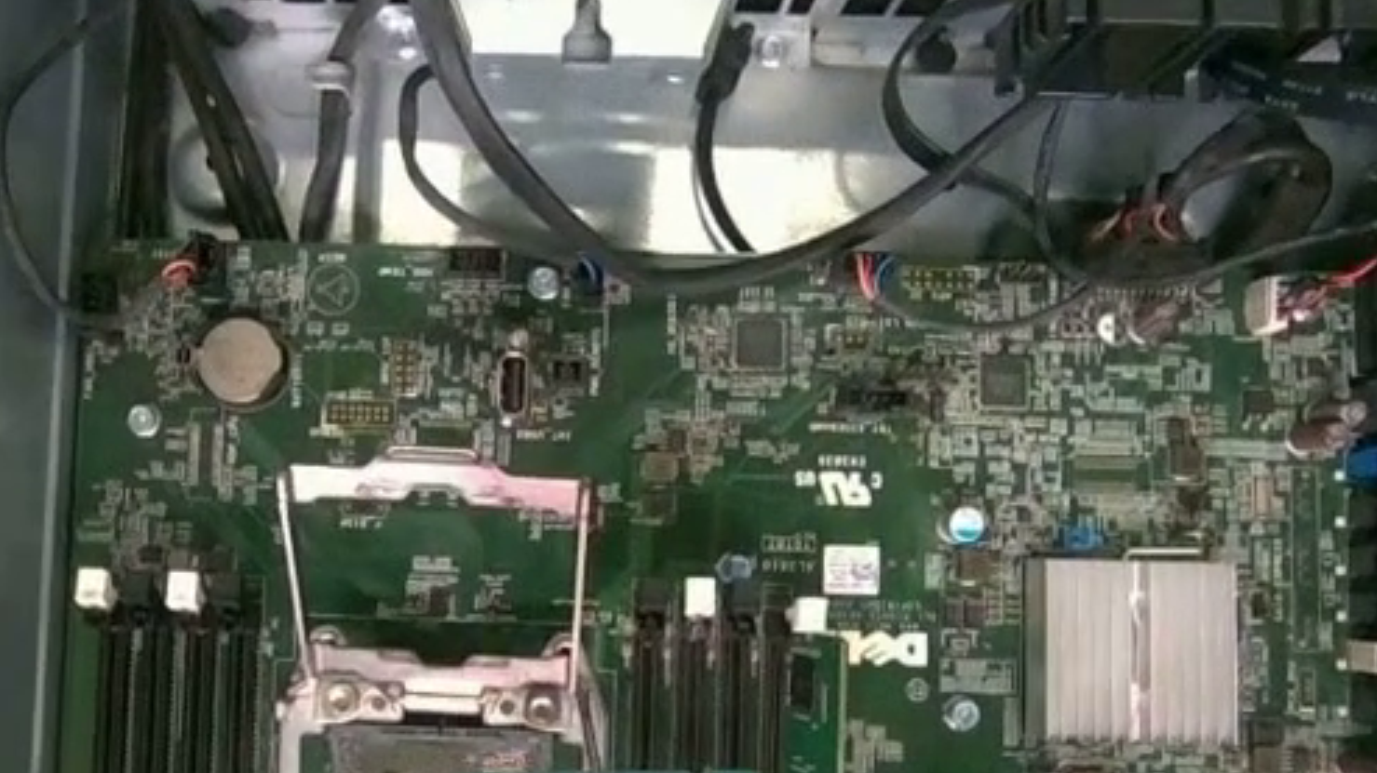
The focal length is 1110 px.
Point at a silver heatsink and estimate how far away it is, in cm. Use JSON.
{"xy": [1127, 648], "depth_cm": 24.6}
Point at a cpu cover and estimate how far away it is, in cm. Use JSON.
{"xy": [439, 489], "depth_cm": 26.2}
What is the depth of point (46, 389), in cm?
25.4
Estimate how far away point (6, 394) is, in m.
0.24
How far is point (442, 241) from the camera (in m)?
0.28
